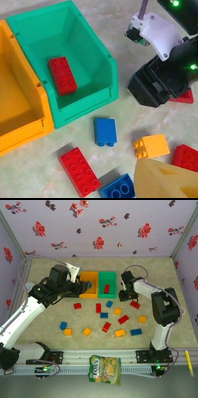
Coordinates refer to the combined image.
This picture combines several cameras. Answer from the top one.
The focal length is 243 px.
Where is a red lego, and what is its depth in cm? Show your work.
Location: (62, 75)
Edges: (56, 57), (69, 93)
Size in pixels = √((69 - 56)² + (93 - 57)²) = 38 px
True size ≈ 6.8 cm
Depth = focal length · true size / size in pixels = 243 · 6.8 / 38 = 43.5 cm
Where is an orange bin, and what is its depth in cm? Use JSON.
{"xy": [4, 138], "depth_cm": 32.4}
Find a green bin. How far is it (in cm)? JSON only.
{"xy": [97, 94], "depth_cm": 38.1}
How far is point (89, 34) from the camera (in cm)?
39.1
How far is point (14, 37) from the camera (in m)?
0.363
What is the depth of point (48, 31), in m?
0.448
